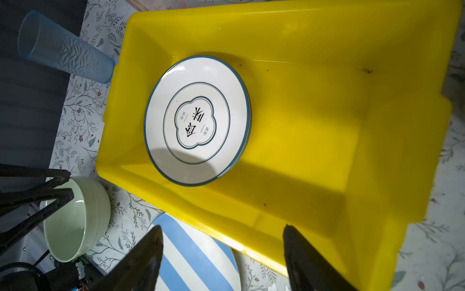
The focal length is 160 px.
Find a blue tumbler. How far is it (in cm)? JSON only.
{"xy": [62, 47], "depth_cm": 30.9}
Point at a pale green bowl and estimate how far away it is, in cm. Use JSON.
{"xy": [73, 222], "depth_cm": 38.4}
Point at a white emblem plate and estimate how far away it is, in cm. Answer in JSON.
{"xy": [196, 121], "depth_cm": 28.1}
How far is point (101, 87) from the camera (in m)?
0.426
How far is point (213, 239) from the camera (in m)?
0.274
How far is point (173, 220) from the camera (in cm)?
30.4
